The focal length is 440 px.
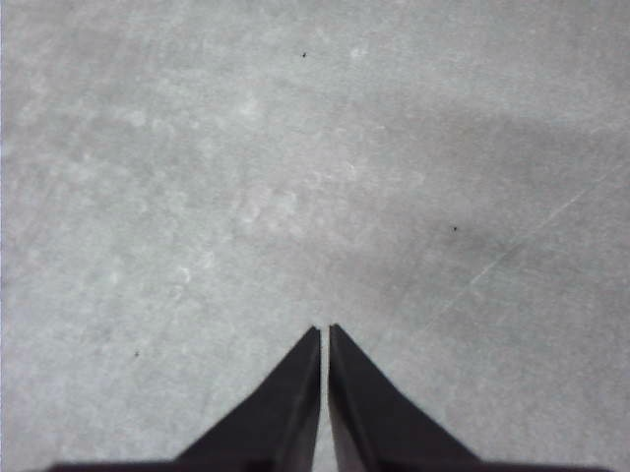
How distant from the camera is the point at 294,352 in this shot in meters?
0.107

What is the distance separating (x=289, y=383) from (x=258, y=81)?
28.6 cm

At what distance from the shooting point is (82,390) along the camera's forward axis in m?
0.288

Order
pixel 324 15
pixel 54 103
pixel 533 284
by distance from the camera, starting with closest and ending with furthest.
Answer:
1. pixel 533 284
2. pixel 324 15
3. pixel 54 103

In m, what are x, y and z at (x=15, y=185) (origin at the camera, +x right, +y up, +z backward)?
(-0.238, 0.038, -0.345)

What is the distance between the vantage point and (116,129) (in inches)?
13.55

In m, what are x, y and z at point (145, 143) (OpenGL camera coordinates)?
(-0.134, 0.069, -0.336)

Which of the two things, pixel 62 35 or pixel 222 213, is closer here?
pixel 222 213

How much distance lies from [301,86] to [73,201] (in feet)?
0.621

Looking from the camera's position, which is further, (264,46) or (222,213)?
(264,46)

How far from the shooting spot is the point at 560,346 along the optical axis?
24.8cm

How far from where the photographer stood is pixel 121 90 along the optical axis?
35.4cm

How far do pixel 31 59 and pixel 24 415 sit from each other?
11.39 inches

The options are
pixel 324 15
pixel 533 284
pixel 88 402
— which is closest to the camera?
pixel 533 284

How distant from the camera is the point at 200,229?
307mm

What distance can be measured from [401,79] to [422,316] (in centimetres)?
16.5

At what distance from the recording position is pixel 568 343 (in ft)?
0.811

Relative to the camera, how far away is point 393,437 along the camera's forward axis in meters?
0.072

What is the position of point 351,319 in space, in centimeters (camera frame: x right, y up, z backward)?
(1.7, -5.2, -27.2)

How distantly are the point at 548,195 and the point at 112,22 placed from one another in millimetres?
367

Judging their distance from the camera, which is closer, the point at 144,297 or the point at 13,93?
the point at 144,297

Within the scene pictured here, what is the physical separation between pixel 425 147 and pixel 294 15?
151mm

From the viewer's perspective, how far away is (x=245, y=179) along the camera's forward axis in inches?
12.28
